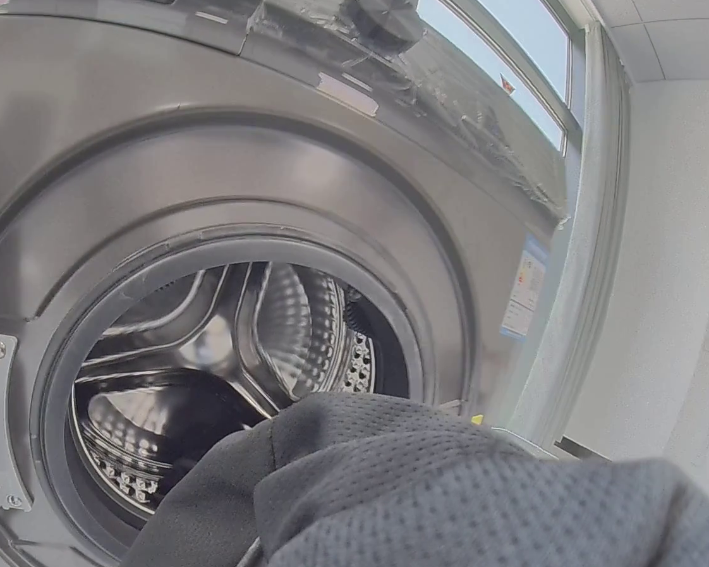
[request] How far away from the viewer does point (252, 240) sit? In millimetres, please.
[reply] 192 millimetres.
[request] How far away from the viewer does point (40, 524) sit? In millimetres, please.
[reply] 123 millimetres.
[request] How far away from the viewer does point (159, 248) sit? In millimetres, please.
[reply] 166 millimetres.
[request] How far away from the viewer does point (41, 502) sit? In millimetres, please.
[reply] 125 millimetres.
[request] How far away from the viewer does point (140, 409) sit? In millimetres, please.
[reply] 406 millimetres.
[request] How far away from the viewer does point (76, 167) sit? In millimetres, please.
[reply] 138 millimetres.
